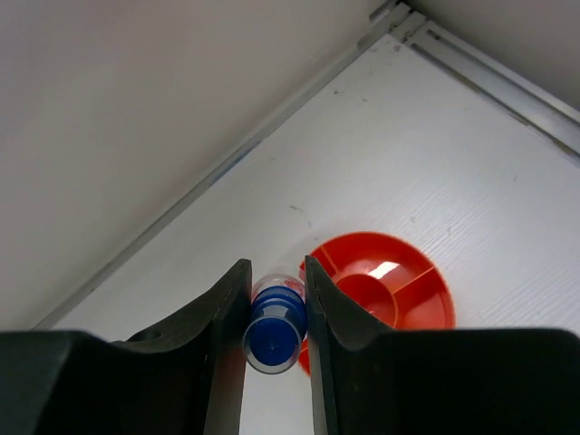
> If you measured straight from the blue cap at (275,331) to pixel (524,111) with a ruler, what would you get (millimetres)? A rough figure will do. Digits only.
460
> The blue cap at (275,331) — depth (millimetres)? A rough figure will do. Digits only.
107
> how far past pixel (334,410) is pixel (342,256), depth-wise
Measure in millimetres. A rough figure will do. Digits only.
282
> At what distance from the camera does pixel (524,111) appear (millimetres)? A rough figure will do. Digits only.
428
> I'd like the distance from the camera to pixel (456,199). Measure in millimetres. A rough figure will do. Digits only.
412
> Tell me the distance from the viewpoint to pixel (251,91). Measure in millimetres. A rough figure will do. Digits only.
490
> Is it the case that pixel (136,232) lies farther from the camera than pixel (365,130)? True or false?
true
